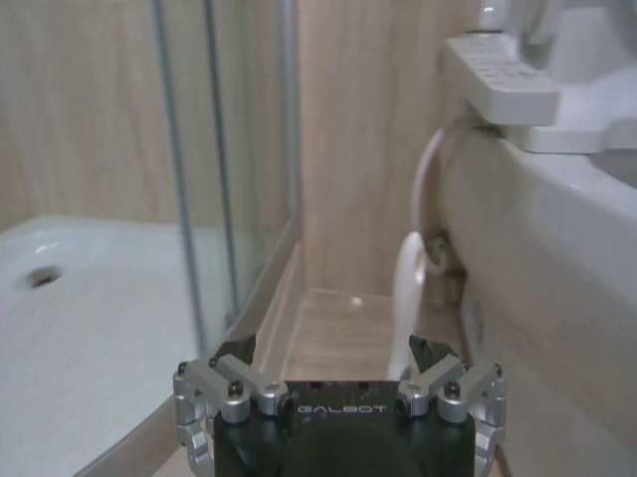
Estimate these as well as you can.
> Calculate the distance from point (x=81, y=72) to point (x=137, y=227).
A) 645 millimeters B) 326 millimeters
B)
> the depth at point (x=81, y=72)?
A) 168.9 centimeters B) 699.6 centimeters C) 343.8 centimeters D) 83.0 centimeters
D)
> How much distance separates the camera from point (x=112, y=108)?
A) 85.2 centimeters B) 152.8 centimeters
A)
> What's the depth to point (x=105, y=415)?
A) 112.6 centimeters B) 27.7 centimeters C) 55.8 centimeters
C)
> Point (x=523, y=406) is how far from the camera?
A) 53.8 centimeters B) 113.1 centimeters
A)
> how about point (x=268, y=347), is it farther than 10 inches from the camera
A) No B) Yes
B)
